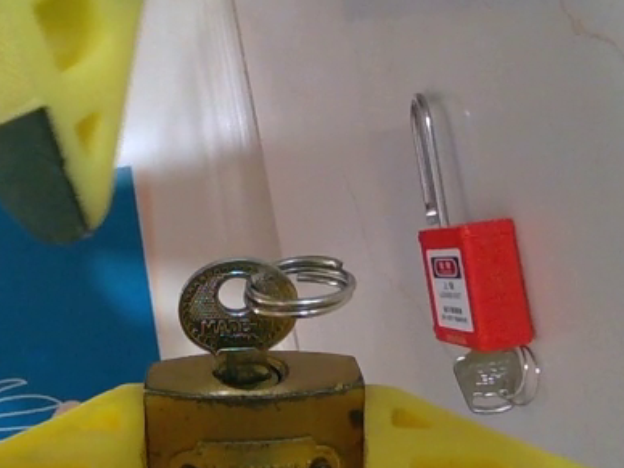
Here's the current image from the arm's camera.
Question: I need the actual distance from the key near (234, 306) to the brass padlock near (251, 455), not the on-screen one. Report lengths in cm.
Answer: 2.1 cm

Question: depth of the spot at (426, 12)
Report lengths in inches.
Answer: 10.4 in

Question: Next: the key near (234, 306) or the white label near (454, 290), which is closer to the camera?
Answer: The key

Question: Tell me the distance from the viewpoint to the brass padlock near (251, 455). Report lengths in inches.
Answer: 3.2 in

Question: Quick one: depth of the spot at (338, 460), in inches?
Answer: 3.3 in

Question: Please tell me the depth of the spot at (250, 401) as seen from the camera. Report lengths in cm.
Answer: 8.1 cm

